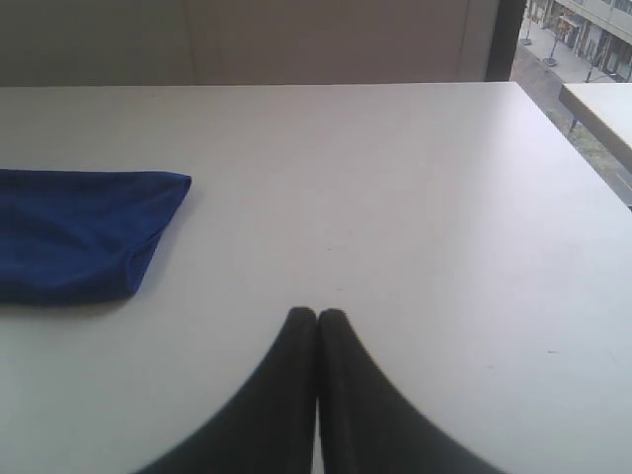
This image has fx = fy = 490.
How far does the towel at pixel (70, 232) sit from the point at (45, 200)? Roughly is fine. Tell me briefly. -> Around 7 cm.
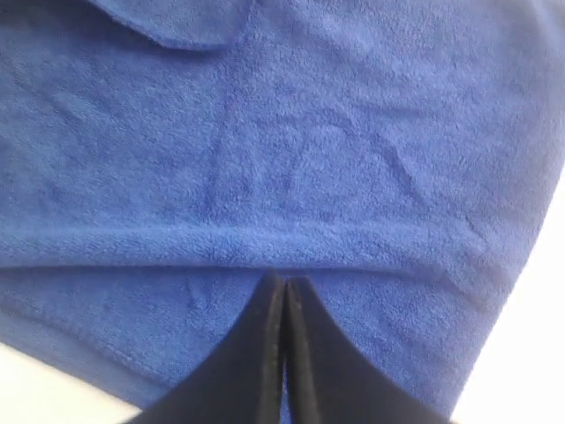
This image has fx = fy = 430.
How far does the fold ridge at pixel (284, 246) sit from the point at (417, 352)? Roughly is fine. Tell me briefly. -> Around 9 cm.
